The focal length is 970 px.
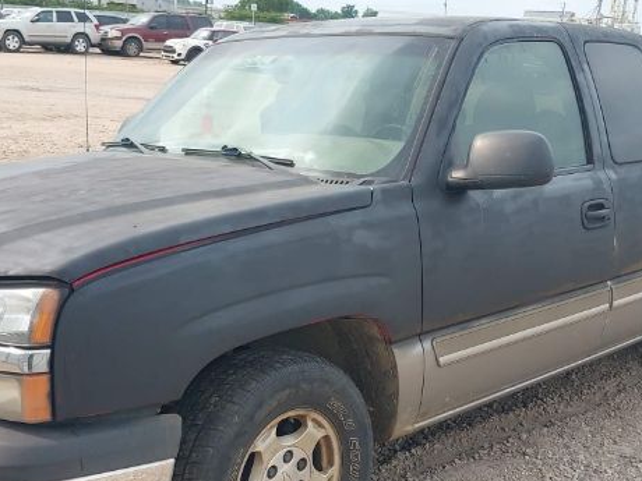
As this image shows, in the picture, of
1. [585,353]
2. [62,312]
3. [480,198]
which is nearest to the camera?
[62,312]

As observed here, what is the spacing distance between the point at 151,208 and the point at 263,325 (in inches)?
20.2

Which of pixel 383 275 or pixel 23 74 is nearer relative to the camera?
pixel 383 275

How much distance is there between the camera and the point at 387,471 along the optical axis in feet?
13.6

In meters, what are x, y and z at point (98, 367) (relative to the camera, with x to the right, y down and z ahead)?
(-0.60, 0.34, 2.60)

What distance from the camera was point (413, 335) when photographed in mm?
3477

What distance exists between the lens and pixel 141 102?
65.5 ft

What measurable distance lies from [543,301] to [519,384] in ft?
1.20

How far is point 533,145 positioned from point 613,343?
1.57 metres

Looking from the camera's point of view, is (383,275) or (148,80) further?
(148,80)

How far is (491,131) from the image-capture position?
372 centimetres

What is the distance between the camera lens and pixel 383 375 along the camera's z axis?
3.46 meters

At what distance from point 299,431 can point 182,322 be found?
2.18ft

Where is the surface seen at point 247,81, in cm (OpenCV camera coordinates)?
(-31, -68, 421)

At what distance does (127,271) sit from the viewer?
2.67 m

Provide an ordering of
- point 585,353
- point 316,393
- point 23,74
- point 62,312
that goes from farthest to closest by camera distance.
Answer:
point 23,74 > point 585,353 > point 316,393 > point 62,312

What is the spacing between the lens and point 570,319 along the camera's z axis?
165 inches

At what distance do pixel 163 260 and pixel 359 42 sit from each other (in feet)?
5.45

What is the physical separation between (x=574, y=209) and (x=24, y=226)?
229 centimetres

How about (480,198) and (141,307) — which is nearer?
(141,307)

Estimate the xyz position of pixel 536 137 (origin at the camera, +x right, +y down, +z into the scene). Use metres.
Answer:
(0.76, -0.36, 3.45)

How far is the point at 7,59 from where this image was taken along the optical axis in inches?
1215

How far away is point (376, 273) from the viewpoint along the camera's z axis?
10.7ft
